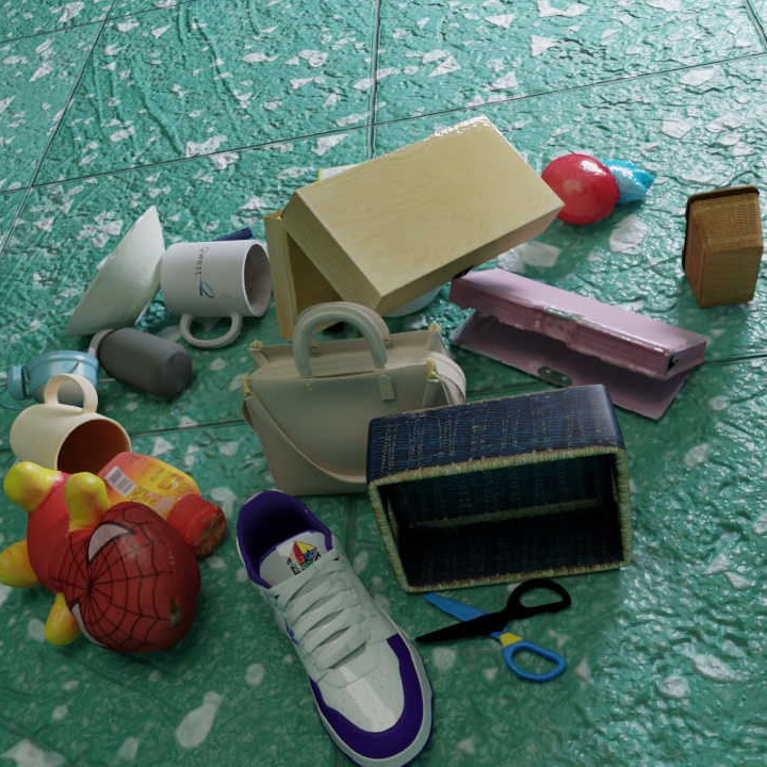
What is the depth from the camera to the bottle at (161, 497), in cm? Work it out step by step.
Edge pixels: (108, 463), (225, 535)
Actual size across the view ~ 12.6 cm
Apparent size = sqrt((225 - 108)**2 + (535 - 463)**2) = 137 px
Focal length ~ 980 px
Distance = focal length * actual size / apparent size = 980 * 12.6 / 137 = 90.1 cm
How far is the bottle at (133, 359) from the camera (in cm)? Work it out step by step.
Edge pixels: (90, 343), (191, 379)
Actual size across the view ~ 11.3 cm
Apparent size = sqrt((191 - 90)**2 + (379 - 343)**2) = 107 px
Distance = focal length * actual size / apparent size = 980 * 11.3 / 107 = 103.5 cm
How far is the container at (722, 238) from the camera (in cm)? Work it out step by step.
Edge pixels: (723, 188), (722, 305)
Actual size across the view ~ 10.9 cm
Apparent size = sqrt((723 - 722)**2 + (305 - 188)**2) = 117 px
Distance = focal length * actual size / apparent size = 980 * 10.9 / 117 = 91.3 cm
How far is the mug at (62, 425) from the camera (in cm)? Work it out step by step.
Edge pixels: (9, 440), (130, 441)
Actual size across the view ~ 11.9 cm
Apparent size = sqrt((130 - 9)**2 + (441 - 440)**2) = 121 px
Distance = focal length * actual size / apparent size = 980 * 11.9 / 121 = 96.4 cm
